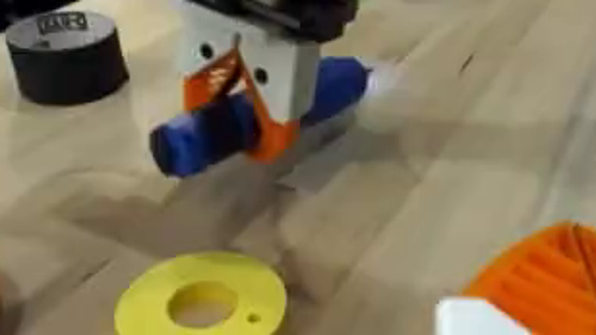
deeper object, the black tape roll at (60, 53) vs point (200, 64):
the black tape roll at (60, 53)
point (374, 72) depth value:
26 inches
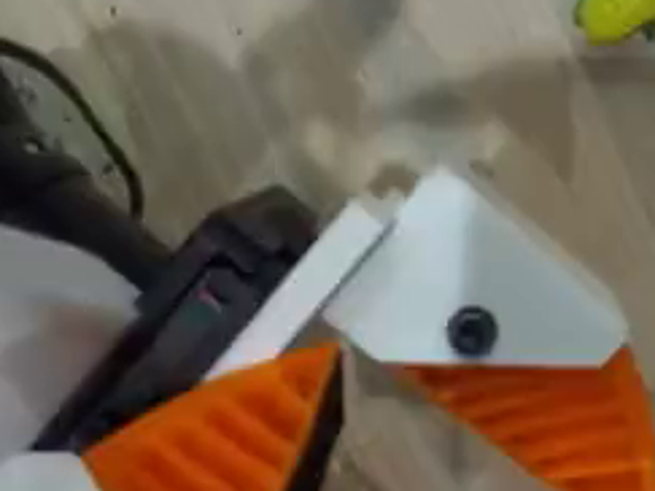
deeper object, point (52, 254) vs point (637, 298):
point (637, 298)
point (650, 39) depth value:
14 inches
